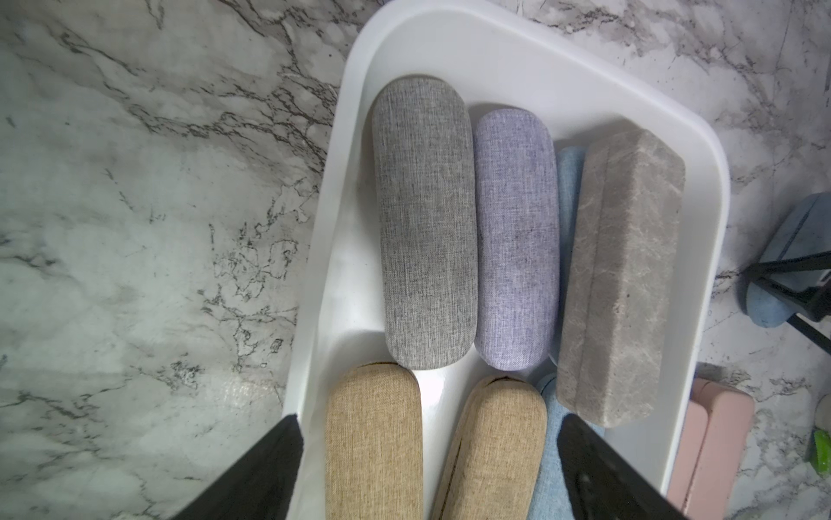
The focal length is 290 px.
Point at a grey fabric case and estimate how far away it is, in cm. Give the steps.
Location: (422, 139)
Edge pixels: (380, 225), (475, 219)
Apparent size = sqrt((475 - 380)^2 + (225 - 219)^2) = 95 px
Real size: about 5.5 cm
Distance from the camera = focal length * real size / apparent size = 290 * 5.5 / 95 = 16.8 cm
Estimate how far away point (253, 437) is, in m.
0.182
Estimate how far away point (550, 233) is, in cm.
18.4
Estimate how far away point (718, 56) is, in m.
0.267
